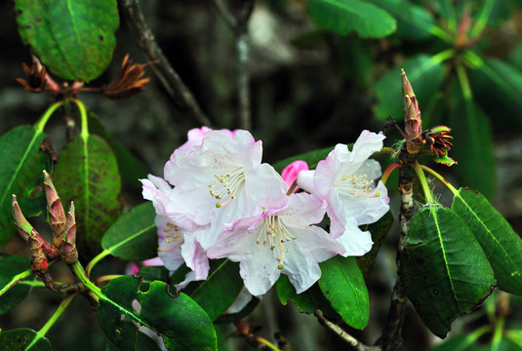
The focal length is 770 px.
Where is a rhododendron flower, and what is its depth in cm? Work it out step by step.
Location: (279, 245)
Opposite edges: (209, 257), (326, 232)
Size in the image = √((326 − 209)² + (257 − 232)²) = 120 px
Real size ≈ 4.9 cm
Distance = focal length × real size / size in the image = 770 × 4.9 / 120 = 31.4 cm
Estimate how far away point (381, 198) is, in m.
0.321
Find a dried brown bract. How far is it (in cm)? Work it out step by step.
Location: (127, 81)
Opposite edges: (110, 98), (142, 64)
Size in the image = √((142 − 110)² + (98 − 64)²) = 47 px
Real size ≈ 2.3 cm
Distance = focal length × real size / size in the image = 770 × 2.3 / 47 = 37.7 cm
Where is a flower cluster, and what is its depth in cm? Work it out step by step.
Location: (262, 207)
Opposite edges: (155, 209), (387, 207)
Size in the image = √((387 − 155)² + (209 − 207)²) = 232 px
Real size ≈ 9.6 cm
Distance = focal length × real size / size in the image = 770 × 9.6 / 232 = 31.9 cm
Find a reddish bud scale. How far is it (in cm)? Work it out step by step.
Location: (411, 117)
Opposite edges: (403, 70), (416, 153)
Size in the image = √((416 − 403)² + (153 − 70)²) = 84 px
Real size ≈ 3.3 cm
Distance = focal length × real size / size in the image = 770 × 3.3 / 84 = 30.2 cm
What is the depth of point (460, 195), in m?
0.329
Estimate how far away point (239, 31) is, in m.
0.458
